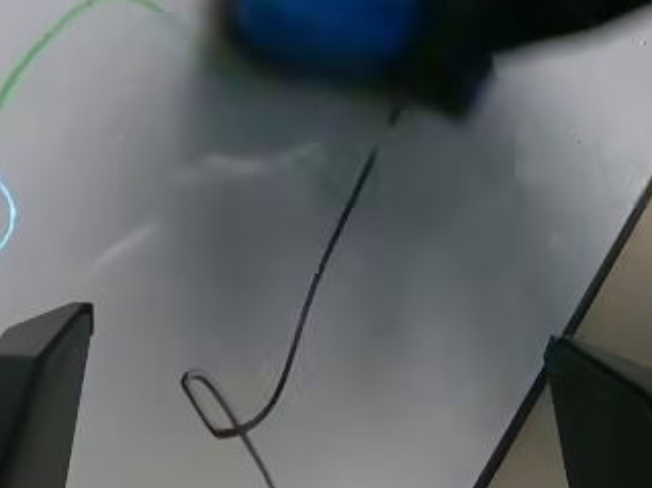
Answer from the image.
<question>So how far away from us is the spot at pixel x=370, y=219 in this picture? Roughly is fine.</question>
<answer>About 21 cm</answer>
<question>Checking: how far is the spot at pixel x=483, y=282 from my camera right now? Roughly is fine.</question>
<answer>About 24 cm</answer>
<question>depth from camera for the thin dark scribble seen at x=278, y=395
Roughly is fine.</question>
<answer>About 18 cm</answer>
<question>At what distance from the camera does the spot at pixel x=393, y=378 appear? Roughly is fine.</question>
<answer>About 21 cm</answer>
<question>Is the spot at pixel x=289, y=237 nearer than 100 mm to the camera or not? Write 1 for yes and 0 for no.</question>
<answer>0</answer>
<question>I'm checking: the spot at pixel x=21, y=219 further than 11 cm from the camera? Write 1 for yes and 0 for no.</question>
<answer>1</answer>
